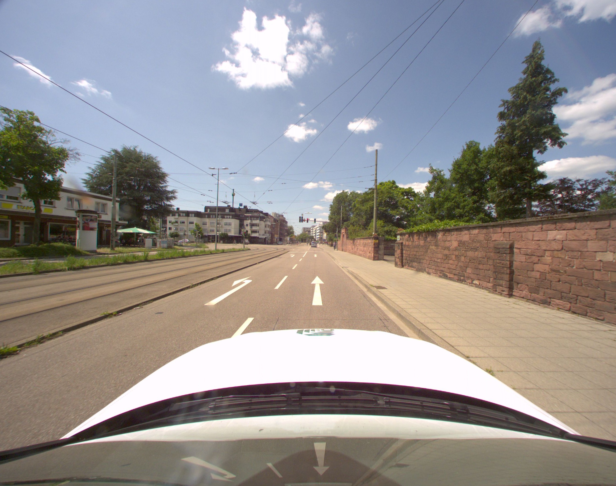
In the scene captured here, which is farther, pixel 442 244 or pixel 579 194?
pixel 579 194

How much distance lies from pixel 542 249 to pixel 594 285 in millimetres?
1128

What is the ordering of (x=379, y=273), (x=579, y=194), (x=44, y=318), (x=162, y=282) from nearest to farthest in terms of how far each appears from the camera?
(x=44, y=318)
(x=162, y=282)
(x=379, y=273)
(x=579, y=194)

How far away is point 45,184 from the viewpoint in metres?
17.3

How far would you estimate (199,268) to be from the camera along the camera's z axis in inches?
504

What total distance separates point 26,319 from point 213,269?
807 cm

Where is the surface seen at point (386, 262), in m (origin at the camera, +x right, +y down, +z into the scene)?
(5.60, 1.53, 17.42)

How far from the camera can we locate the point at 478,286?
7.08 m

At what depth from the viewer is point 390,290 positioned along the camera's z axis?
21.7 feet

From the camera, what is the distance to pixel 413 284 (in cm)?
766

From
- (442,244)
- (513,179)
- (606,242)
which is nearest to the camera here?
(606,242)

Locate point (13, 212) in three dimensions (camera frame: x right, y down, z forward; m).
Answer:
(-28.18, -2.71, 21.71)

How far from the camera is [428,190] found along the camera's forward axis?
39.1 meters

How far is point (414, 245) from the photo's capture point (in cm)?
1176

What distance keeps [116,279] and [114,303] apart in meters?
4.03

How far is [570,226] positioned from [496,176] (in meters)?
10.0

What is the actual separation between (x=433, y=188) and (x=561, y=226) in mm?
37392

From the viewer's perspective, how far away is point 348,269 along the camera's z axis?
12.7m

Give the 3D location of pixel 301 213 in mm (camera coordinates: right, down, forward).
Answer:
(-1948, -5112, 42946)

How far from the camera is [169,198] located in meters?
47.0

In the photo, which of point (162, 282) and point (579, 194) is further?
point (579, 194)

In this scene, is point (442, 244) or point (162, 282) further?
point (442, 244)

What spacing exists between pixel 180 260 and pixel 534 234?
19.4 metres
